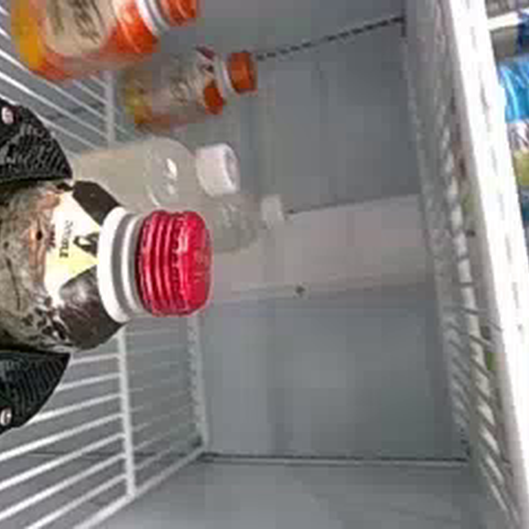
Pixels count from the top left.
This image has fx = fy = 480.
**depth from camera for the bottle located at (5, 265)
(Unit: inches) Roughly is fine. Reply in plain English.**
6 inches, roughly.

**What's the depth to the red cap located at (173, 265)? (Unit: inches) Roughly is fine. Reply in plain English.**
The depth is 7 inches.

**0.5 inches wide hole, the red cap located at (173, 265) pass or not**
No

